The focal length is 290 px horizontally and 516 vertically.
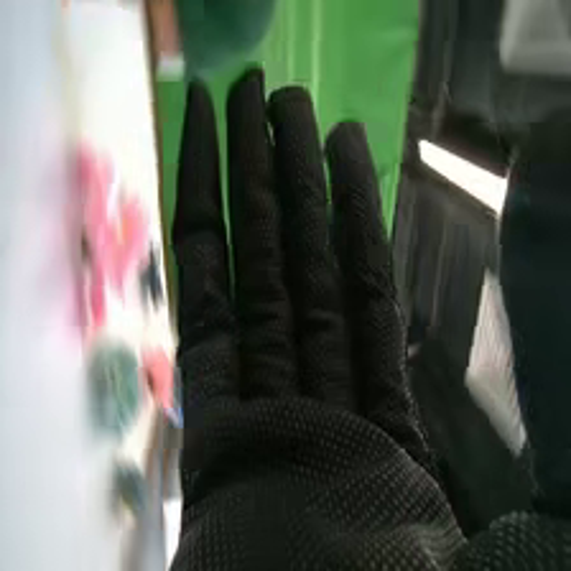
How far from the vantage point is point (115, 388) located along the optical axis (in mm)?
259

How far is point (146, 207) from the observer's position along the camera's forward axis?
0.362 meters

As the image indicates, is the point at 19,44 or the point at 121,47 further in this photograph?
the point at 121,47

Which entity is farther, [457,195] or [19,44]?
[457,195]

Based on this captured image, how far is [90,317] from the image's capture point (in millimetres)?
219

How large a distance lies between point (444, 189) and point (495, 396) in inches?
34.38

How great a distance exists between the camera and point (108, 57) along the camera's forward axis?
25.9 cm

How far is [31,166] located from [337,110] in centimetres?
125.6

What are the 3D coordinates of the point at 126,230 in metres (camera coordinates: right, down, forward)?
(-0.163, -0.030, 0.287)

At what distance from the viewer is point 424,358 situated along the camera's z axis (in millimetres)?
2455

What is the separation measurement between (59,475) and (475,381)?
227.2cm

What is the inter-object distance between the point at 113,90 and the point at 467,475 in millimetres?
2596

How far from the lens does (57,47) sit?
0.606ft

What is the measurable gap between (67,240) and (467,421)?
249.4cm

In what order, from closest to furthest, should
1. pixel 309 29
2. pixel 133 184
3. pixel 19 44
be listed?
1. pixel 19 44
2. pixel 133 184
3. pixel 309 29

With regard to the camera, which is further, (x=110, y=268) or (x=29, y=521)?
(x=110, y=268)

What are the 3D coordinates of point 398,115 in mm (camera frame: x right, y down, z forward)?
(512, -438, 1330)

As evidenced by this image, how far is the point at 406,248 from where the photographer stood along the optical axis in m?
2.519

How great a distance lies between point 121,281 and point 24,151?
0.125 m

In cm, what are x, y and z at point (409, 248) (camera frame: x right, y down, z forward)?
(104.5, -17.2, 248.7)

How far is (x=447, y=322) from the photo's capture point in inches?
86.21

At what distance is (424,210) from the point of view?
7.597ft

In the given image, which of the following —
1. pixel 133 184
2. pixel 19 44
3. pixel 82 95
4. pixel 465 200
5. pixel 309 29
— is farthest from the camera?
pixel 465 200
